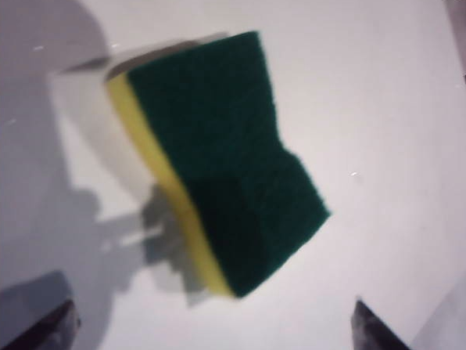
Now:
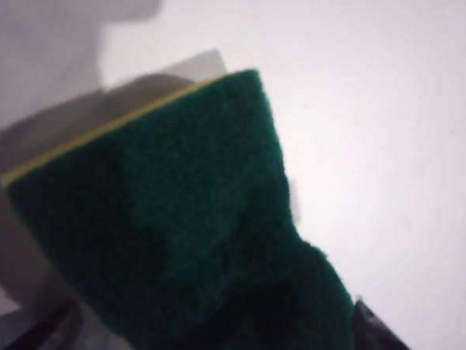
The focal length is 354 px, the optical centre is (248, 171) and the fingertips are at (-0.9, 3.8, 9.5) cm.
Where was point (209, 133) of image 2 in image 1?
[231, 64]
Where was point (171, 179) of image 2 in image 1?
[210, 87]
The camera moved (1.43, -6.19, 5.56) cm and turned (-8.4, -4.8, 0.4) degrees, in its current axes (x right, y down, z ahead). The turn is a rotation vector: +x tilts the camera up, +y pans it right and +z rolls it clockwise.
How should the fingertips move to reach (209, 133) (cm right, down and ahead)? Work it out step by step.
In image 1: (231, 64)
Lens distortion: small
Corrected for the turn = (231, 64) rotated by (8.4, 4.8, -0.4) degrees = (260, 4)
Parallax in y = 4 − 133 = -129 px
Pixels from centre = 4 − 171 = -167 px
Depth = (focal length × move down − pixels from centre × move ahead) / parallax = (354 × (-6.19) − (-167) × 5.56) / (-129) = (-2191.26 − (-928.52)) / (-129) = -1262.74 / (-129) = 9.8 cm
Right of the camera = (x − centre x) × depth / focal length = (209 − 248) × 9.8 / 354 = -1.1 cm
Down from the camera = (y − centre y) × depth / focal length = (133 − 171) × 9.8 / 354 = -1.1 cm
Offset = (right, down, depth) − fingertips = (-1.1, -1.1, 9.8) − (-0.9, 3.8, 9.5) = (-0.2, -4.9, 0.3) cm
Between the fingers? no
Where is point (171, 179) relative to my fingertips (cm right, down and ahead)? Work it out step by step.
In image 1: (210, 87)
Lens distortion: small
Corrected for the turn = (210, 87) rotated by (8.4, 4.8, -0.4) degrees = (238, 31)
Parallax in y = 31 − 179 = -148 px
Pixels from centre = 31 − 171 = -140 px
Depth = (focal length × move down − pixels from centre × move ahead) / parallax = (354 × (-6.19) − (-140) × 5.56) / (-148) = (-2191.26 − (-778.4)) / (-148) = -1412.86 / (-148) = 9.5 cm
Right of the camera = (x − centre x) × depth / focal length = (171 − 248) × 9.5 / 354 = -2.1 cm
Down from the camera = (y − centre y) × depth / focal length = (179 − 171) × 9.5 / 354 = 0.2 cm
Offset = (right, down, depth) − fingertips = (-2.1, 0.2, 9.5) − (-0.9, 3.8, 9.5) = (-1.2, -3.6, 0.0) cm
Between the fingers? no
